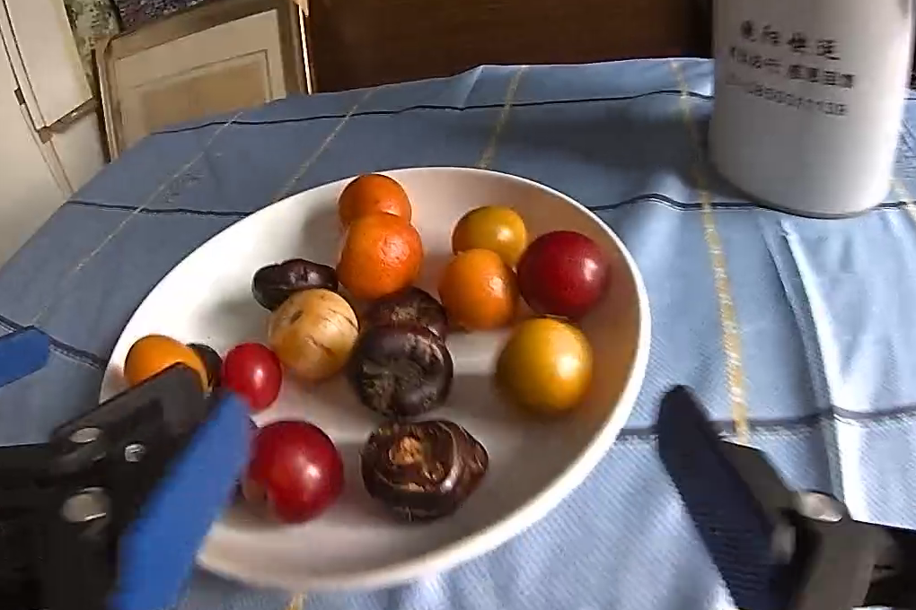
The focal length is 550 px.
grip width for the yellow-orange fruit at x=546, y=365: 4cm
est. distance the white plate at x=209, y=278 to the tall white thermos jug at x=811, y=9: 38cm
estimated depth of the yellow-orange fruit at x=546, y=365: 20cm
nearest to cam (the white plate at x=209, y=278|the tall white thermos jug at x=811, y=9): the tall white thermos jug
